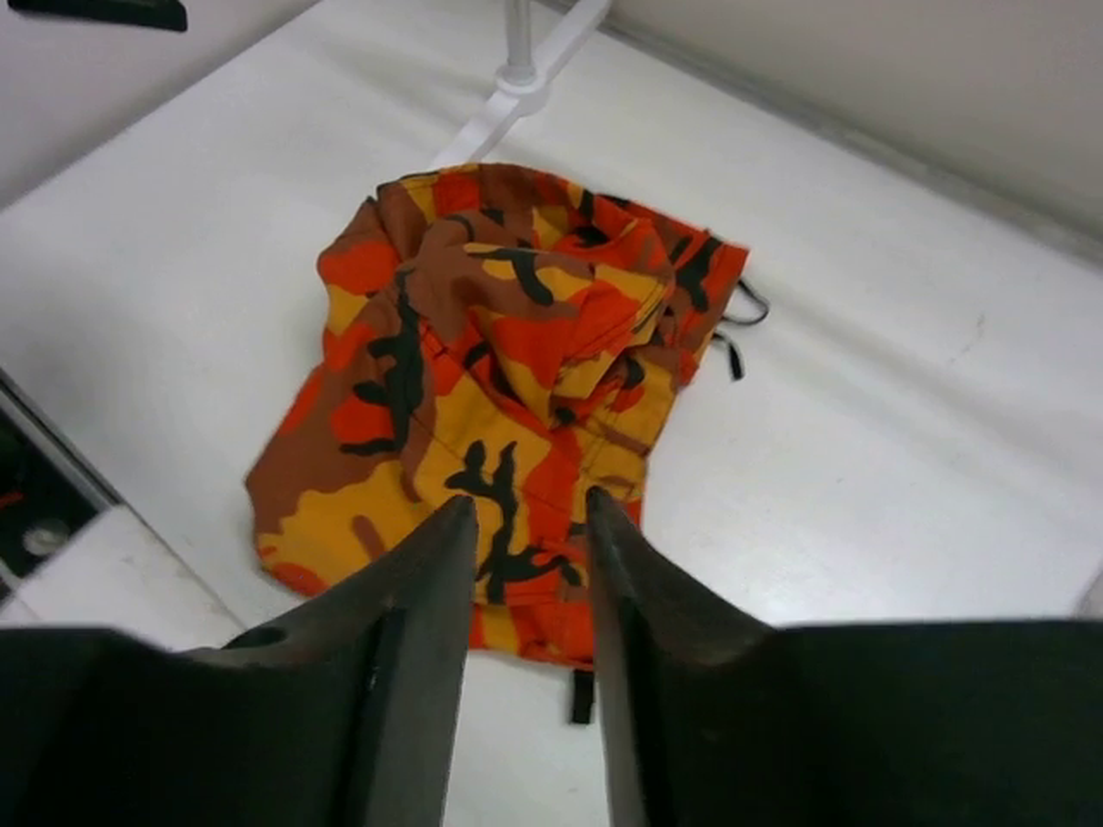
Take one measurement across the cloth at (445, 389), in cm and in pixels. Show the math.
Real size ≈ 25.1 cm
Edges: (323, 348), (645, 458)
Apparent size = √((645 - 323)² + (458 - 348)²) = 340 px
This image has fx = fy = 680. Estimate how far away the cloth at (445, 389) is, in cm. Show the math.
Depth = focal length · real size / apparent size = 680 · 25.1 / 340 = 50.2 cm
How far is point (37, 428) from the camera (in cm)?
57.5
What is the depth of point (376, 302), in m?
0.471
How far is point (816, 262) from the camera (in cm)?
62.2
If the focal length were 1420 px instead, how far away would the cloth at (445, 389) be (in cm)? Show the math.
Depth = focal length · real size / apparent size = 1420 · 25.1 / 340 = 104.8 cm
